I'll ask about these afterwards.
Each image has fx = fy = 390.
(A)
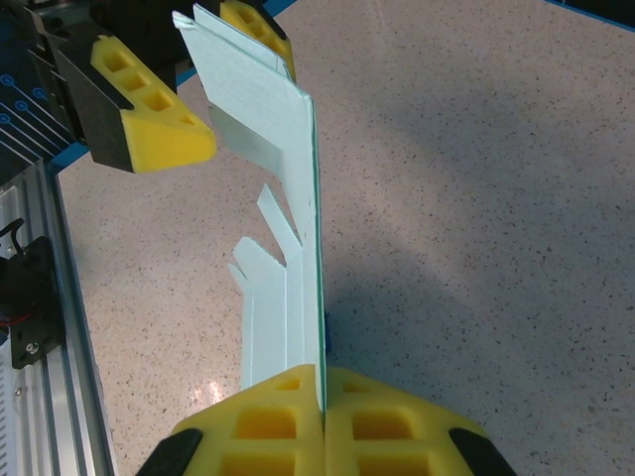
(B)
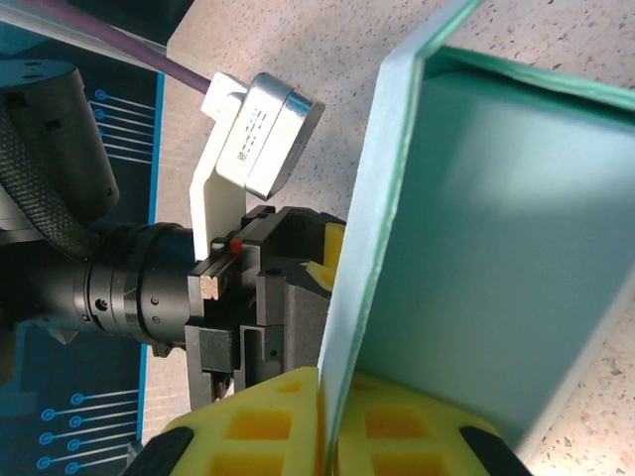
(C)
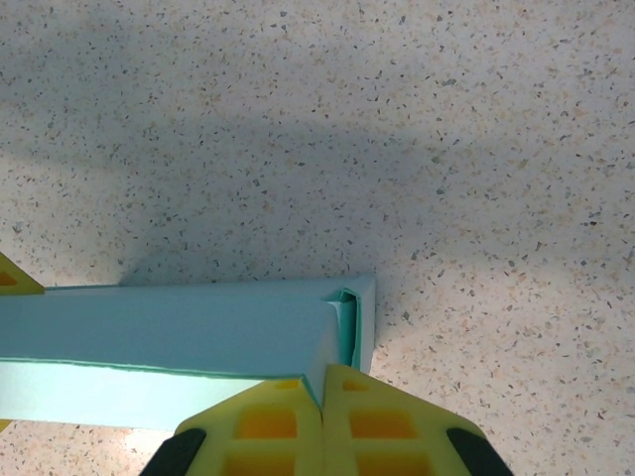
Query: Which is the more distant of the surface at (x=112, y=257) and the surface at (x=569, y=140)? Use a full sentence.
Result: Comparing the surface at (x=112, y=257) with the surface at (x=569, y=140), the object at greater depth is the surface at (x=112, y=257).
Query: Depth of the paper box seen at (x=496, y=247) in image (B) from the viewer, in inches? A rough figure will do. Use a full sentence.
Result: In camera coordinates, the paper box seen at (x=496, y=247) in image (B) has a depth of 3 inches.
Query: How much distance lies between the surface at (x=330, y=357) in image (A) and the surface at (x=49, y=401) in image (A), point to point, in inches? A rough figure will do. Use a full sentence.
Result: The distance from the surface at (x=330, y=357) in image (A) to the surface at (x=49, y=401) in image (A) is 13 inches.
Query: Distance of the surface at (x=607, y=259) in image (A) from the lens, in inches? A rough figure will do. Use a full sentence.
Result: The distance between the lens and the surface at (x=607, y=259) in image (A) is 13 inches.
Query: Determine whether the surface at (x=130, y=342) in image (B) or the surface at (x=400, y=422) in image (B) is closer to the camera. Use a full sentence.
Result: Looking at the surface at (x=130, y=342) in image (B) and the surface at (x=400, y=422) in image (B), the camera sits closer to the surface at (x=400, y=422) in image (B).
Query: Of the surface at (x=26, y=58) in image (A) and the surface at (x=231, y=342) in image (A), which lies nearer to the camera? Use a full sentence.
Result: Checking the surface at (x=26, y=58) in image (A) against the surface at (x=231, y=342) in image (A), the one with less depth is the surface at (x=231, y=342) in image (A).
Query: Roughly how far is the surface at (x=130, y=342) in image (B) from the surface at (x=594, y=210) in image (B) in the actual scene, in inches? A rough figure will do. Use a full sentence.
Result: The surface at (x=594, y=210) in image (B) lies at a distance from the surface at (x=130, y=342) in image (B) of about 31 inches.
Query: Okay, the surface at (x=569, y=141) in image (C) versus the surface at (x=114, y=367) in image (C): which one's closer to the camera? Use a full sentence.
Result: Weighing the surface at (x=569, y=141) in image (C) against the surface at (x=114, y=367) in image (C) for camera distance, the nearer is the surface at (x=114, y=367) in image (C).
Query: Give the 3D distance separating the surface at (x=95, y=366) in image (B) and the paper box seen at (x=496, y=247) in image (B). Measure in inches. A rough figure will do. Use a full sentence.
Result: The distance separating the surface at (x=95, y=366) in image (B) and the paper box seen at (x=496, y=247) in image (B) is roughly 30 inches.
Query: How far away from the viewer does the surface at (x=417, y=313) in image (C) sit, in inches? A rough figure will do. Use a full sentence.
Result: Looking through the camera, the surface at (x=417, y=313) in image (C) is about 8 inches away.
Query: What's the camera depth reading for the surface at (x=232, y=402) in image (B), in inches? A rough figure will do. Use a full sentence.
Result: The camera sees the surface at (x=232, y=402) in image (B) at a depth of 3 inches.
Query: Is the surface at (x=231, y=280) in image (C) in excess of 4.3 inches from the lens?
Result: yes
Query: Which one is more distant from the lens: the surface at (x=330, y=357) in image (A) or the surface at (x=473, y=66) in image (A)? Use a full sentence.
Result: Depth comparison of the surface at (x=330, y=357) in image (A) and the surface at (x=473, y=66) in image (A): the farther is the surface at (x=473, y=66) in image (A).
